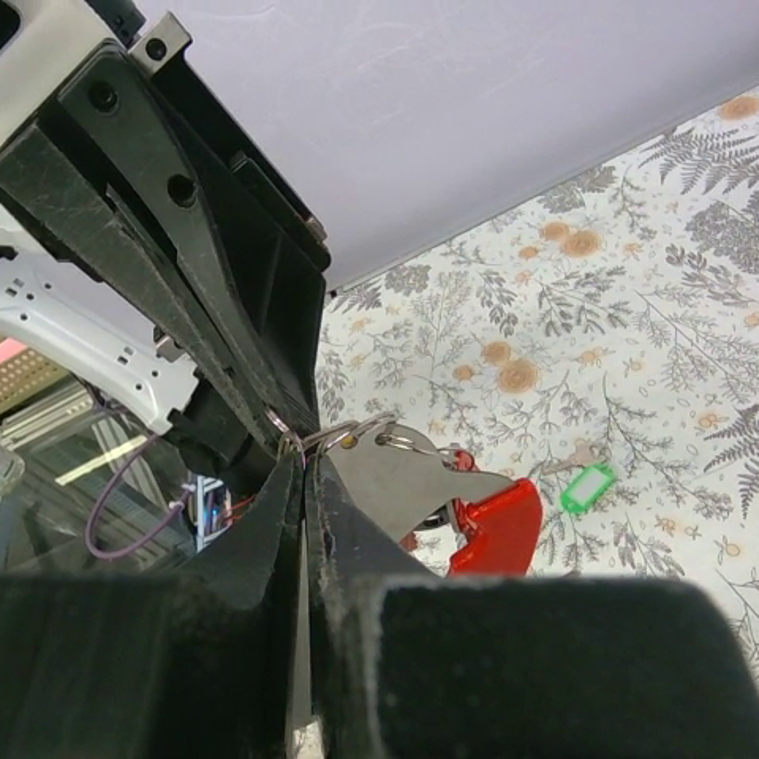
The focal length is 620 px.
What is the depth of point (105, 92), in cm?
17.2
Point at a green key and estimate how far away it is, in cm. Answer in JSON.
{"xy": [585, 486], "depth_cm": 49.5}
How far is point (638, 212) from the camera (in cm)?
65.1
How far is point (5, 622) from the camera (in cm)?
3.3
